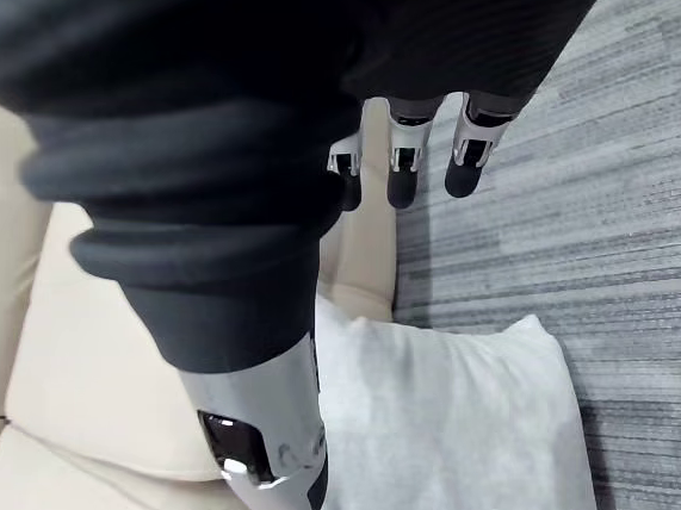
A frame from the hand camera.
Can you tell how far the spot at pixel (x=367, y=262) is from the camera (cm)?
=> around 60.3 centimeters
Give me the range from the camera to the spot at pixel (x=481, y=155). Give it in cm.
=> around 15.8 centimeters
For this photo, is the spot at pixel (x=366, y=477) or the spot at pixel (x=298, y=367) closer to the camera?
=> the spot at pixel (x=298, y=367)
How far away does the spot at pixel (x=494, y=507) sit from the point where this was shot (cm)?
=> around 29.4 centimeters
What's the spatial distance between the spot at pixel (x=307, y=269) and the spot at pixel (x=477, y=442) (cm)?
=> around 33.2 centimeters
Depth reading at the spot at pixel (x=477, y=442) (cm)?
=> around 31.7 centimeters
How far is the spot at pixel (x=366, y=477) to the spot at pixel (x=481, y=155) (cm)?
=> around 23.5 centimeters
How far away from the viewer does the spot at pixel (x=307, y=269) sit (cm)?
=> around 6.4 centimeters
